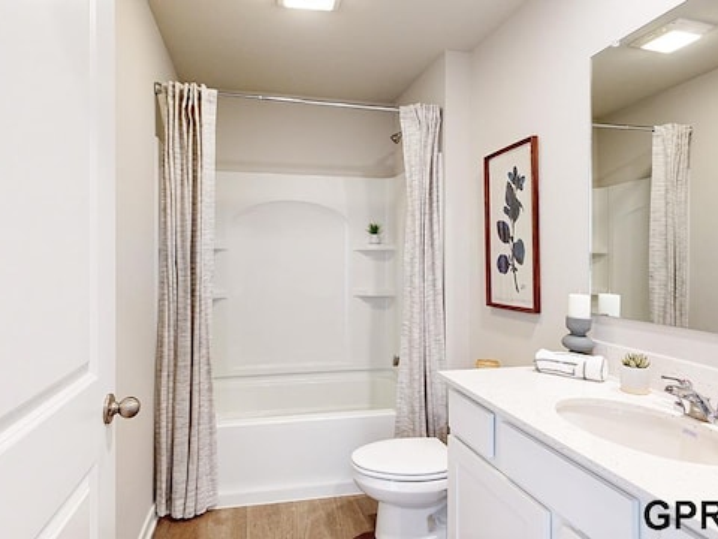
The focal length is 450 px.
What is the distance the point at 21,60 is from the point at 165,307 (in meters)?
1.69

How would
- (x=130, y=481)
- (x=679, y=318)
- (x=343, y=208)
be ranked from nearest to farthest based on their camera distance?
(x=679, y=318) → (x=130, y=481) → (x=343, y=208)

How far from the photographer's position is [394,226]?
347cm

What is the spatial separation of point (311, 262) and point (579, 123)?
2.14 metres

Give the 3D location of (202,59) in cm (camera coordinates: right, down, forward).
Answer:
(-92, -123, 262)

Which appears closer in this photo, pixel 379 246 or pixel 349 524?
pixel 349 524

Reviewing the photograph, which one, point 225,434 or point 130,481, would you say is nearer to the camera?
point 130,481

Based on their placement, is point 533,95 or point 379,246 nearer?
point 533,95

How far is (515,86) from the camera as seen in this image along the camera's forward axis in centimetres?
218

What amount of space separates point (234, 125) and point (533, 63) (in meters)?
2.07

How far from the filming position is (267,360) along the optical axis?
3.35 meters

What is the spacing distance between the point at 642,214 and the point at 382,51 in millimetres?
1668

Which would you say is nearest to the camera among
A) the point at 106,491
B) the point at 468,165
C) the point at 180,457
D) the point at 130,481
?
the point at 106,491

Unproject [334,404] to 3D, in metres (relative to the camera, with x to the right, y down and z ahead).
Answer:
(-0.19, 1.02, 3.43)

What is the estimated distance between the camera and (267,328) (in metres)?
3.37

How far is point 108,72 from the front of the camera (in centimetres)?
99

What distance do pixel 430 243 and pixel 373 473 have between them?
1.26m

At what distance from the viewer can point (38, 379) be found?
0.67 meters

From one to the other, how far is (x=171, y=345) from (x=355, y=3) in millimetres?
1825

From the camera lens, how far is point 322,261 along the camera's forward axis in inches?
138

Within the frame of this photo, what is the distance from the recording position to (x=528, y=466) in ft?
3.92

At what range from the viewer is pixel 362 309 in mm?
3537

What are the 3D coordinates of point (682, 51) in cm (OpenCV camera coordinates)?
(100, -67, 144)
